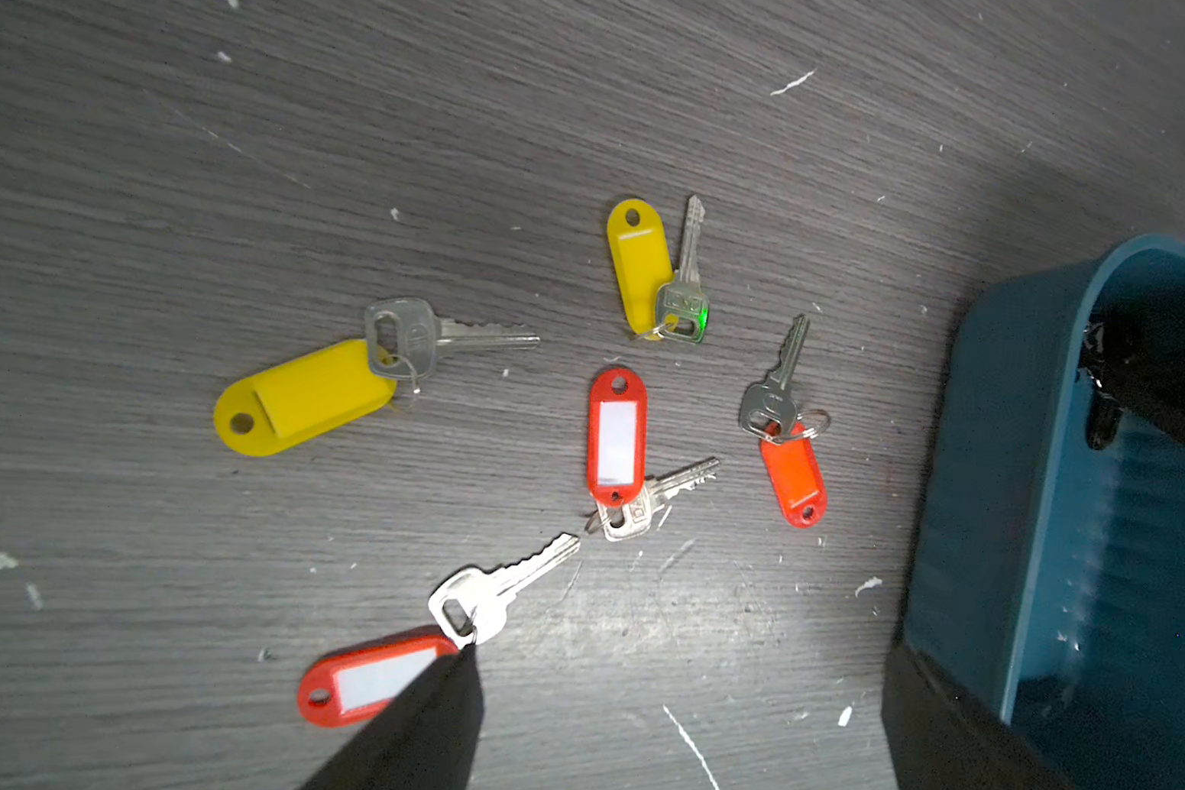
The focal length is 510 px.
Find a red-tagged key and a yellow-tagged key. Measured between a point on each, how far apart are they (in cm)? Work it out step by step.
Red-tagged key: pixel (621, 397), depth ≈ 19.4 cm
Yellow-tagged key: pixel (305, 397), depth ≈ 15.6 cm
Difference across the image ≈ 9.3 cm
Depth difference = 19.4 - 15.6 = 3.8 cm
Total distance = sqrt(difference across the image^2 + depth difference^2) = sqrt(9.3^2 + 3.8^2) = 10.0 cm
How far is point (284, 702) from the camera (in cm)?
16.5
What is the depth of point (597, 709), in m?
0.203
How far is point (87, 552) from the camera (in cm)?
14.5
